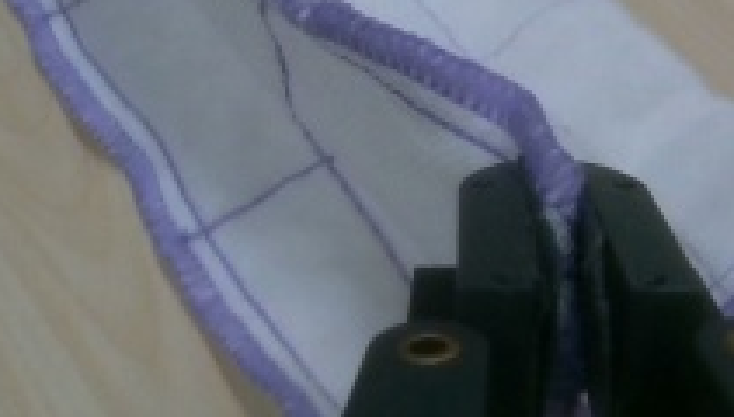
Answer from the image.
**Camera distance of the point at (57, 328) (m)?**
About 0.175 m.

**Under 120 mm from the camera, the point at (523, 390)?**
yes

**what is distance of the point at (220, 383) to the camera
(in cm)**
I'd estimate 16.0 cm.

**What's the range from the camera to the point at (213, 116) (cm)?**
It's 19.3 cm away.

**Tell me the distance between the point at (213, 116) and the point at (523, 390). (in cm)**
roughly 13.5 cm

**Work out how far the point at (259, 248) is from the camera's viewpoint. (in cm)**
I'd say 17.3 cm.

